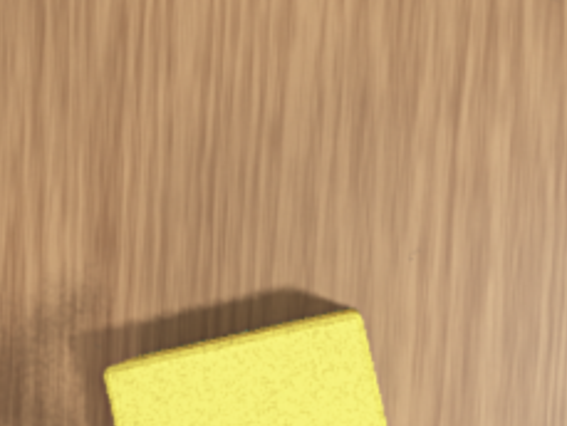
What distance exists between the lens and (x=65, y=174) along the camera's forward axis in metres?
0.28

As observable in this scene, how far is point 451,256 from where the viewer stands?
0.27m

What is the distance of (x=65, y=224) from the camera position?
28.2 centimetres

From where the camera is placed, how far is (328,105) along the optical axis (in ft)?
0.91

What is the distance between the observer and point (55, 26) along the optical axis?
11.36 inches
